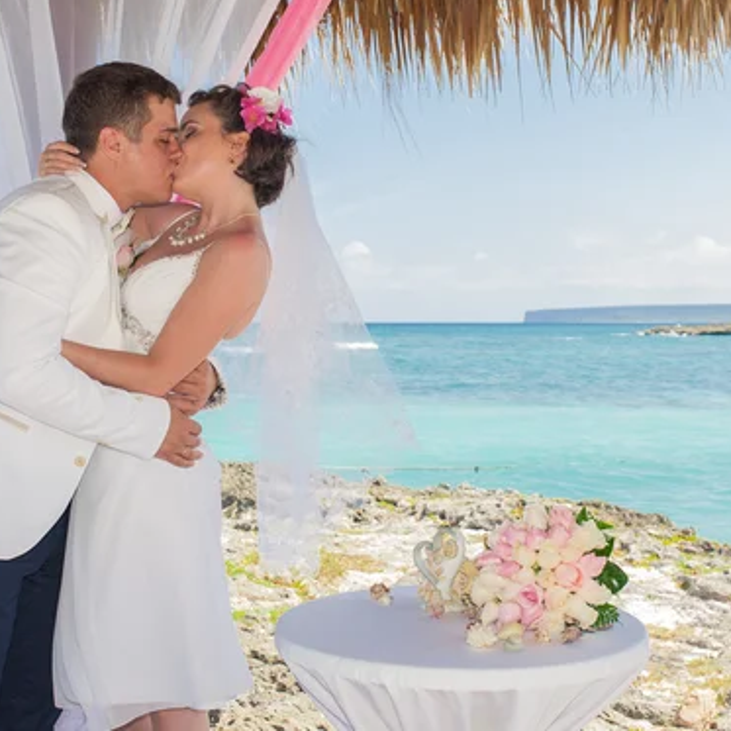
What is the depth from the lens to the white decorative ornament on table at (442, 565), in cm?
206.2
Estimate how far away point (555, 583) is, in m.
1.89
